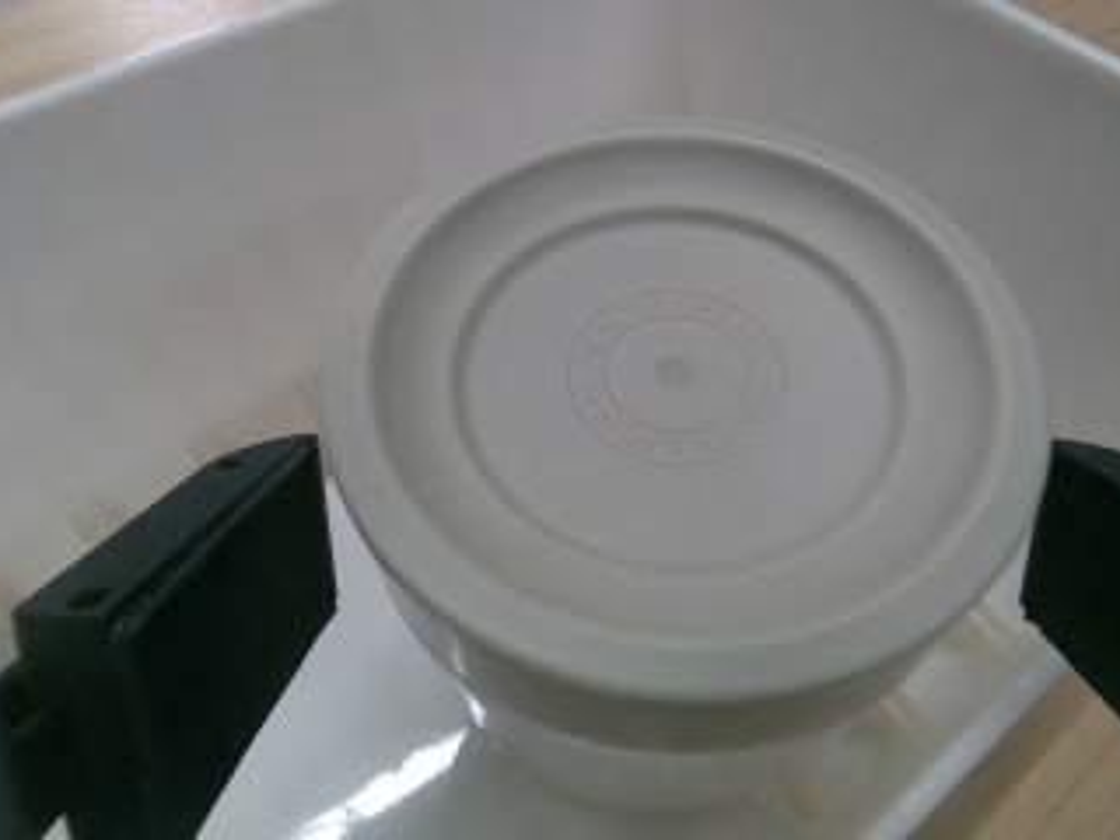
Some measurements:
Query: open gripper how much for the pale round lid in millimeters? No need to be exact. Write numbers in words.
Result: seventy-five millimetres
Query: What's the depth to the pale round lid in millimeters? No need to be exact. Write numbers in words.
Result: eighty-four millimetres
